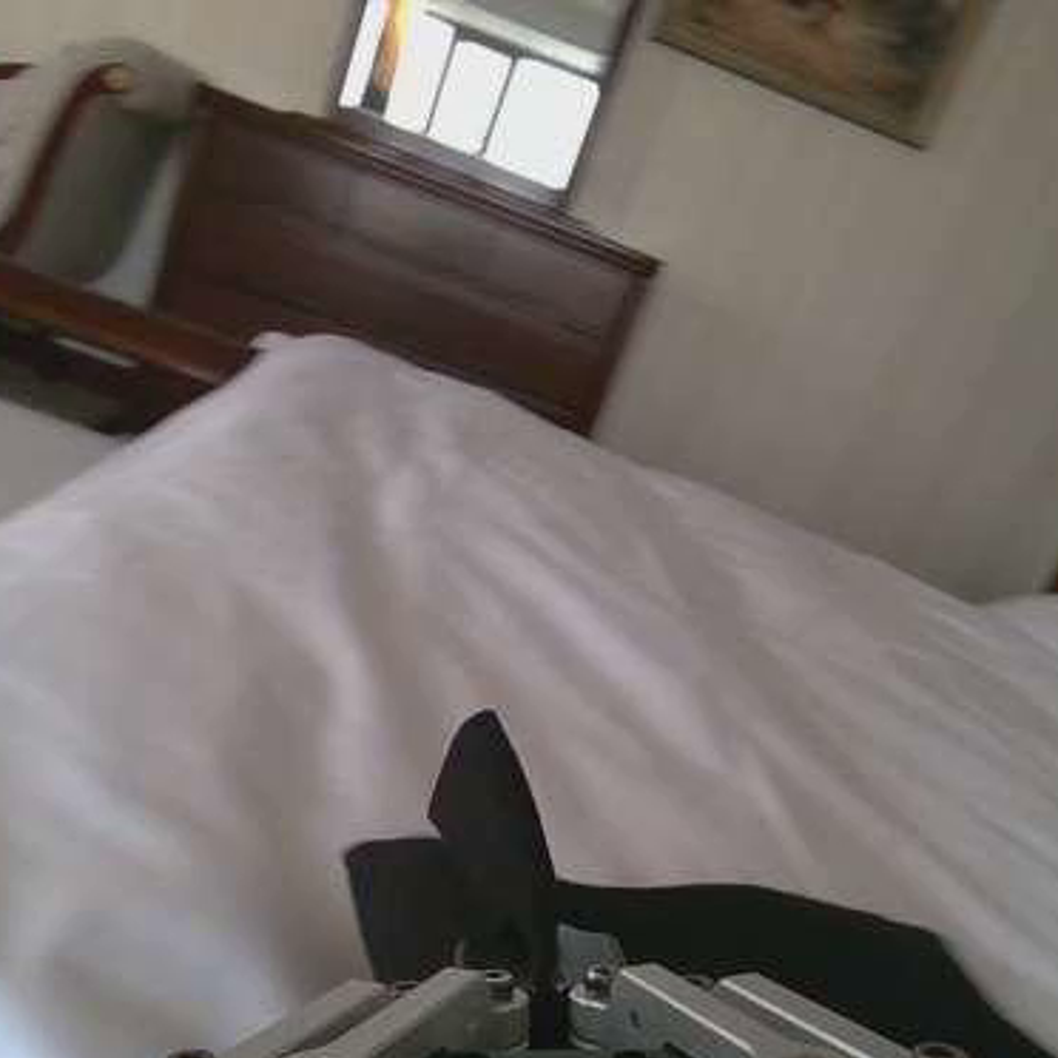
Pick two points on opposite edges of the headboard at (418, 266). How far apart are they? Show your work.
Real span ≈ 111.1 cm
Opposite edges: (180, 204), (629, 322)
Span in the image = √((629 - 180)² + (322 - 204)²) = 464 px
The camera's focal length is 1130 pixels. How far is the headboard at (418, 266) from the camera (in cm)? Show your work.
Distance from the camera = focal length × real span / span in the image = 1130 × 111.1 / 464 = 270.6 cm
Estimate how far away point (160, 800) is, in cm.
35.0
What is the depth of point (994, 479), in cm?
334.9
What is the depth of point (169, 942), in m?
0.295
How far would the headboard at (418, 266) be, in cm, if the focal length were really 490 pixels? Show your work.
Distance from the camera = focal length × real span / span in the image = 490 × 111.1 / 464 = 117.3 cm
